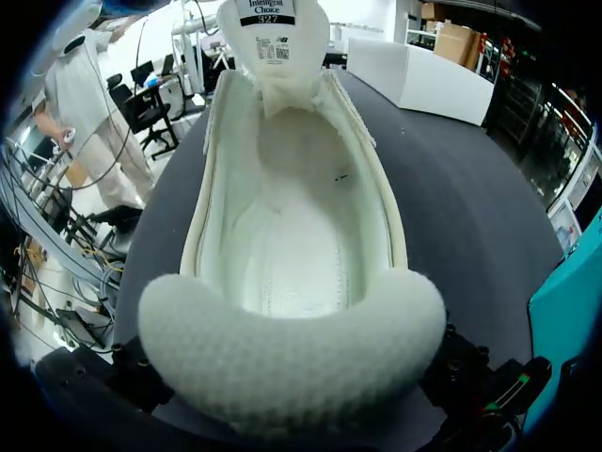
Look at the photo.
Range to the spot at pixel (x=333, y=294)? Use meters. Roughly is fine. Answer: 0.12 m
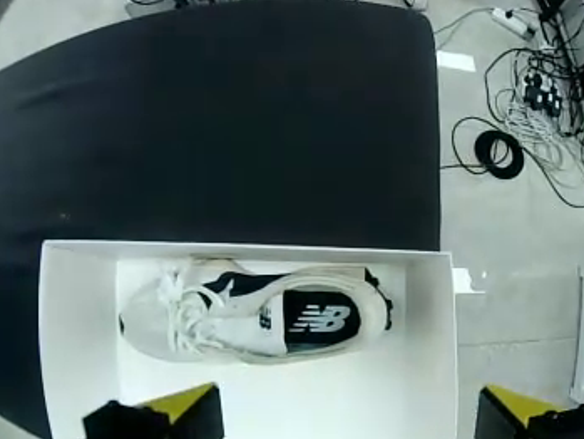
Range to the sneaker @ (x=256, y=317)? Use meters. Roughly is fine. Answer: 0.30 m
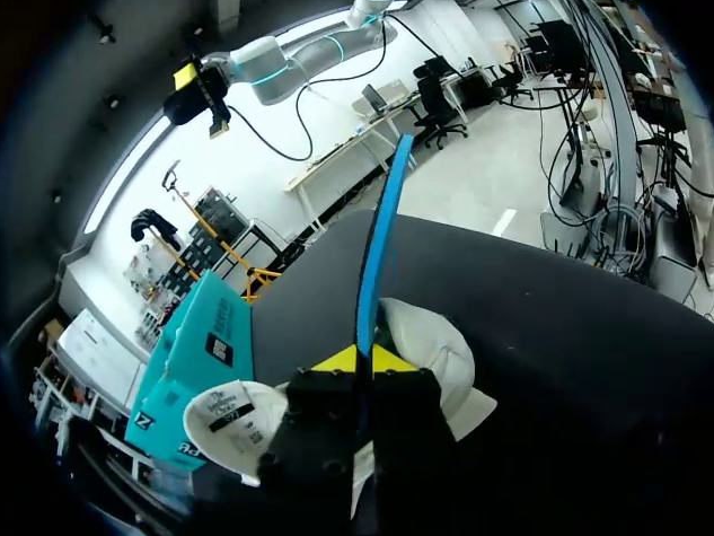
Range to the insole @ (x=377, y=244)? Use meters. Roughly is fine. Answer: 0.10 m
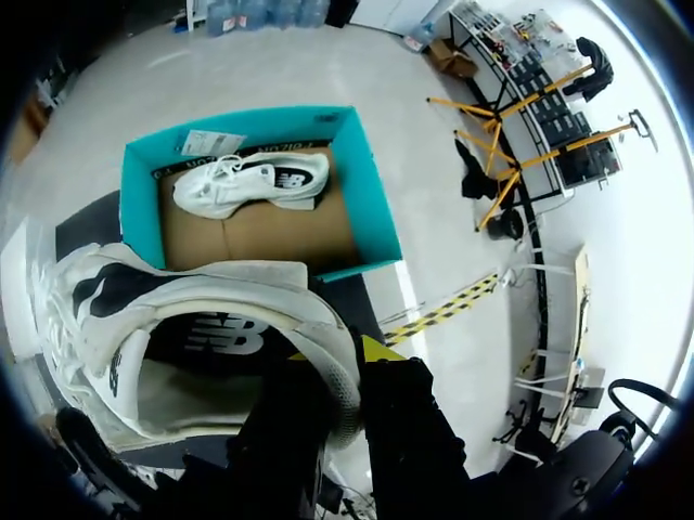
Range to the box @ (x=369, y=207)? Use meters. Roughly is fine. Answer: 0.39 m
